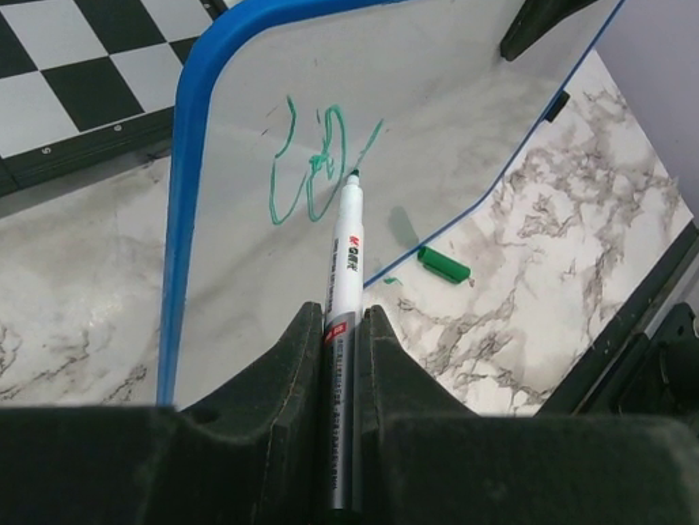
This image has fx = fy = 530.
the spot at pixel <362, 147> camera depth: 19 centimeters
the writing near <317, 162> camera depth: 17 centimeters
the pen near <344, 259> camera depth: 16 centimeters
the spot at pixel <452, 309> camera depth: 38 centimeters
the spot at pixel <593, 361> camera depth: 46 centimeters
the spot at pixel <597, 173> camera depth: 56 centimeters
